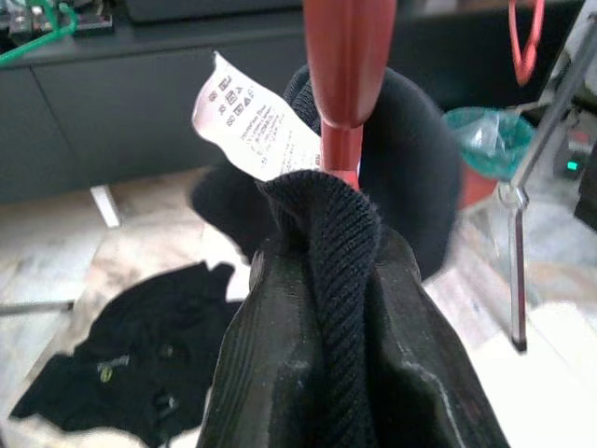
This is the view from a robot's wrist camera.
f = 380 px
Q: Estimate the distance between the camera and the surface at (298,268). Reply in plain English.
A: Maybe 6.7 cm.
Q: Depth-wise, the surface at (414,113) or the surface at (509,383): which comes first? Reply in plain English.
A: The closer one is the surface at (414,113).
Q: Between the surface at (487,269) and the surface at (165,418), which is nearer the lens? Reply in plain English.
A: The surface at (165,418) sits closer.
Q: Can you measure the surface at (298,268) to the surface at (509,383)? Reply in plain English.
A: Approximately 93.4 cm.
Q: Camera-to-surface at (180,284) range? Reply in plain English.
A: Roughly 96.6 cm.
